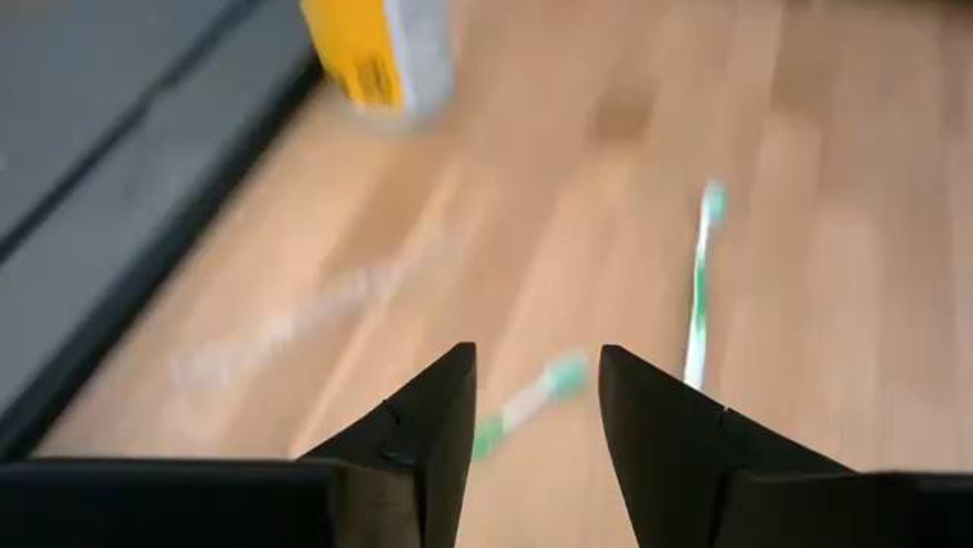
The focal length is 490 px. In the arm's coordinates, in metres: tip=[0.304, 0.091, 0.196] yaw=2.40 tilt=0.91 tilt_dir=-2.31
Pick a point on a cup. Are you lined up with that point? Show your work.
Cup: pixel (380, 55)
Spot straight below the gripper: (508, 499)
Error right in the picture ~ -0.091 m
Error up in the picture ~ 0.288 m
Picture right, in the arm's axes = (cos(yaw), sin(yaw)) = (cos(2.40), sin(2.40)) = (-0.737, 0.675)
Picture up, in the arm's axes = (-sin(yaw), cos(yaw)) = (-0.675, -0.737)
Move = error right * picture right + error up * picture up = -0.091 * (-0.737, 0.675) + 0.288 * (-0.675, -0.737) = (-0.127, -0.274) m
Goal = tip + move = (0.304, 0.091) + (-0.127, -0.274) = (0.177, -0.183) m
Distance to move = sqrt((-0.127)**2 + (-0.274)**2) = 0.302 m
Lined up (within 0.02 m)? 0.302 >= 0.02, so no
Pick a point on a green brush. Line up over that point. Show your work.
Green brush: pixel (523, 404)
Spot straight below the gripper: (508, 499)
Error right in the picture ~ 0.011 m
Error up in the picture ~ 0.056 m
Picture right, in the arm's axes = (cos(yaw), sin(yaw)) = (cos(2.40), sin(2.40)) = (-0.737, 0.675)
Picture up, in the arm's axes = (-sin(yaw), cos(yaw)) = (-0.675, -0.737)
Move = error right * picture right + error up * picture up = 0.011 * (-0.737, 0.675) + 0.056 * (-0.675, -0.737) = (-0.046, -0.034) m
Goal = tip + move = (0.304, 0.091) + (-0.046, -0.034) = (0.258, 0.057) m
Distance to move = sqrt((-0.046)**2 + (-0.034)**2) = 0.057 m
Already lined up (within 0.02 m)? 0.057 >= 0.02, so no
